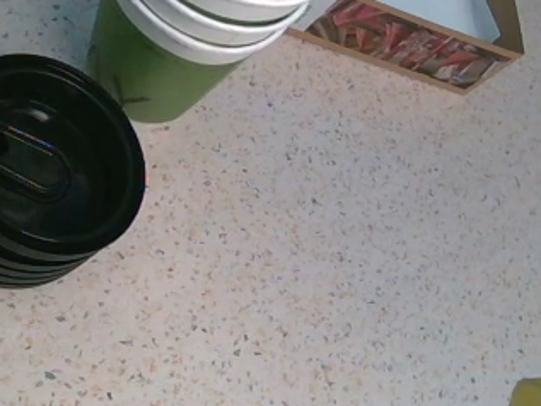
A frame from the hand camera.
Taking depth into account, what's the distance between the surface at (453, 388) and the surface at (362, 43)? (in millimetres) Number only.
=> 229
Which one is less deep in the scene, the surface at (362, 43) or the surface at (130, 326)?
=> surface at (130, 326)
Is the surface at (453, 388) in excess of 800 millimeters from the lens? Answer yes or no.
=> no
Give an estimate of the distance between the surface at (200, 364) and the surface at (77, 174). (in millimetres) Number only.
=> 115
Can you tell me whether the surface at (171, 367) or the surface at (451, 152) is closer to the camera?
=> surface at (171, 367)
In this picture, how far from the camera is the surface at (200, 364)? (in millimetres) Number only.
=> 335
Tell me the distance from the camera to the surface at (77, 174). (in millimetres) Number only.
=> 288
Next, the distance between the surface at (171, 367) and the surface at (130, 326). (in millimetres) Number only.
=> 28
